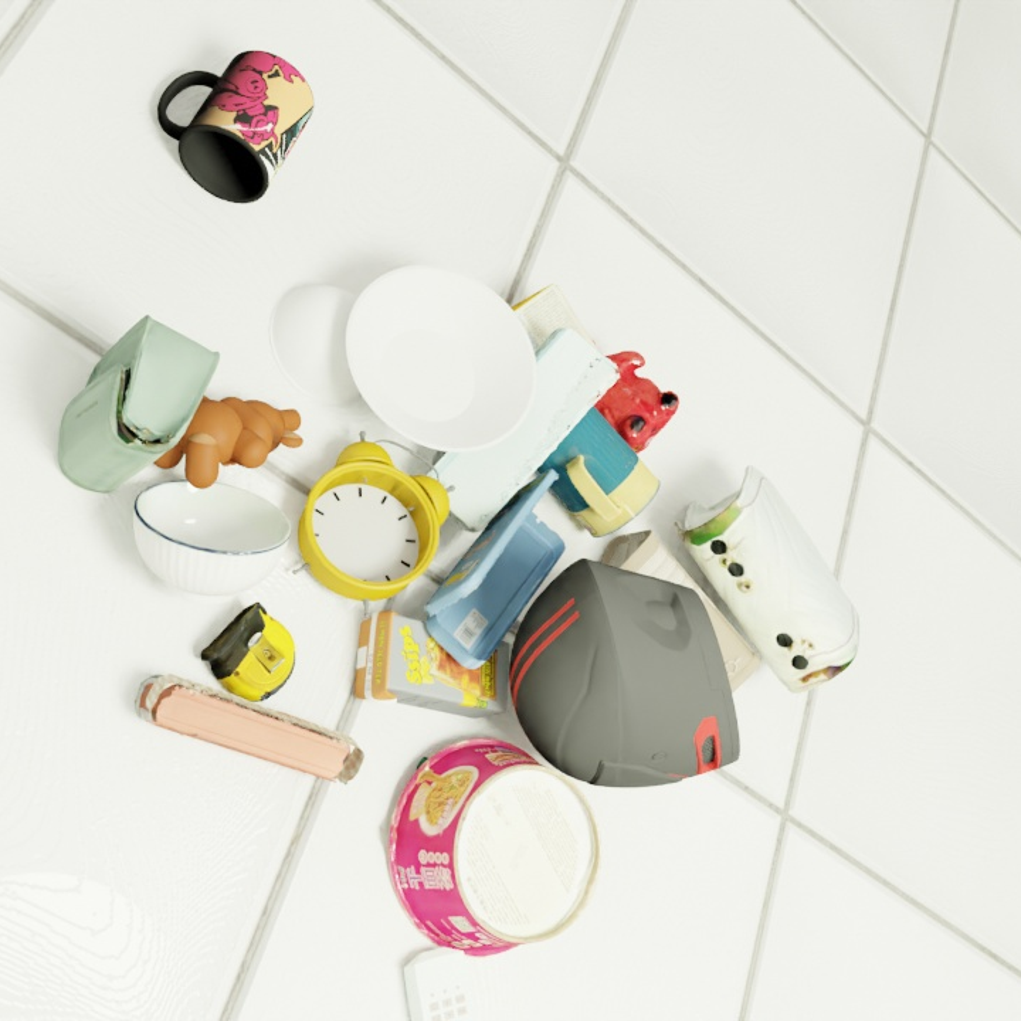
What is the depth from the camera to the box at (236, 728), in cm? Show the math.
Edge pixels: (138, 692), (359, 766)
True size across the line of sight ≈ 17.9 cm
Apparent size = sqrt((359 - 138)^2 + (766 - 692)^2) = 233 px
Focal length ≈ 1300 px
Depth = focal length * true size / apparent size = 1300 * 17.9 / 233 = 99.9 cm
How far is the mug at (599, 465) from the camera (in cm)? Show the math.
Edge pixels: (562, 440), (631, 520)
True size across the line of sight ≈ 9.8 cm
Apparent size = sqrt((631 - 562)^2 + (520 - 440)^2) = 106 px
Depth = focal length * true size / apparent size = 1300 * 9.8 / 106 = 120.2 cm
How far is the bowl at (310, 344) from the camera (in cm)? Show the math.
Edge pixels: (320, 283), (321, 404)
True size across the line of sight ≈ 10.5 cm
Apparent size = sqrt((321 - 320)^2 + (404 - 283)^2) = 121 px
Depth = focal length * true size / apparent size = 1300 * 10.5 / 121 = 112.8 cm
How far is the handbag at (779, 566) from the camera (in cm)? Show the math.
Edge pixels: (716, 501), (835, 677)
True size across the line of sight ≈ 20.9 cm
Apparent size = sqrt((835 - 716)^2 + (677 - 501)^2) = 212 px
Depth = focal length * true size / apparent size = 1300 * 20.9 / 212 = 128.2 cm
